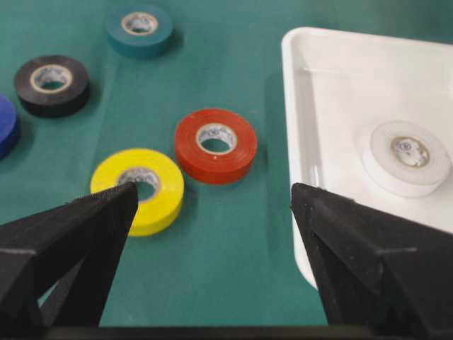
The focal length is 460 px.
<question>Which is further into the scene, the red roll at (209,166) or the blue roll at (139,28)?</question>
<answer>the blue roll</answer>
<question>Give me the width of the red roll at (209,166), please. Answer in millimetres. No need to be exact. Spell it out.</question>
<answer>seventy millimetres</answer>
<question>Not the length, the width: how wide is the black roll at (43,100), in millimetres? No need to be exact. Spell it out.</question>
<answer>sixty-three millimetres</answer>
